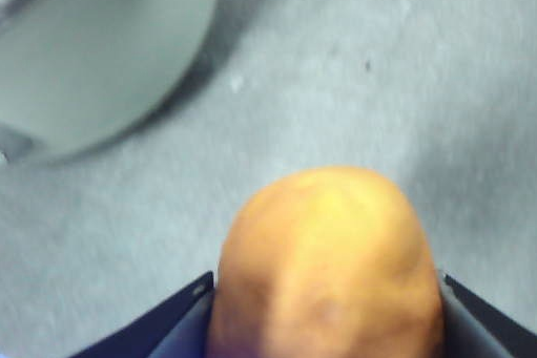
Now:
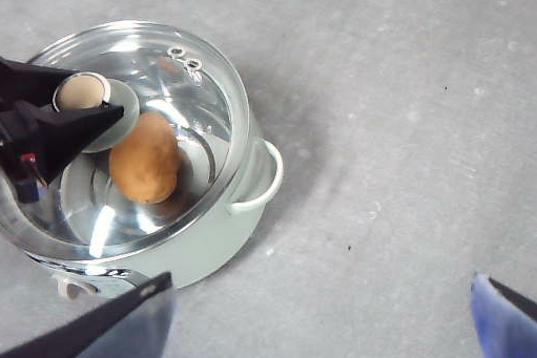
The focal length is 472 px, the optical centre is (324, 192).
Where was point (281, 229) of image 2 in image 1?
[251, 43]
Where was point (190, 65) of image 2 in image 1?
out of view
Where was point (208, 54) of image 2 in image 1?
out of view
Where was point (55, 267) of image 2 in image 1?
out of view
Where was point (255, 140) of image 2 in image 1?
out of view
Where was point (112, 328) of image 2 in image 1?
on the gripper
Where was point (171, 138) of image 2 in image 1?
out of view
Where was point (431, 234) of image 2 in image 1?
[506, 31]
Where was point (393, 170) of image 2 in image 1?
out of view
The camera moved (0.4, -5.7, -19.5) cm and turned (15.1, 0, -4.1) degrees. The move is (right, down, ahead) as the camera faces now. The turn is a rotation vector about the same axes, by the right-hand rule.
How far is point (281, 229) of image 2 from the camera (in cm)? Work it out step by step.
Match in image 1: (251, 43)
Lens distortion: small
With the camera's turn undone = (251, 43) rotated by (-15.1, 0, 4.1) degrees = (260, 167)
Shift in y = 167 − 229 = -62 px
Pixels from centre = 167 − 192 = -25 px
Depth = (focal length × move down − pixels from centre × move ahead) / shift = (472 × (-5.7) − (-25) × (-19.5)) / (-62) = (-2690.4 − 487.5) / (-62) = -3177.9 / (-62) = 51.3 cm
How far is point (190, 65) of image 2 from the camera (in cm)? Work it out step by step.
Match in image 1: out of view, so can't triangulate
Depth by eye ≈ 46.7 cm
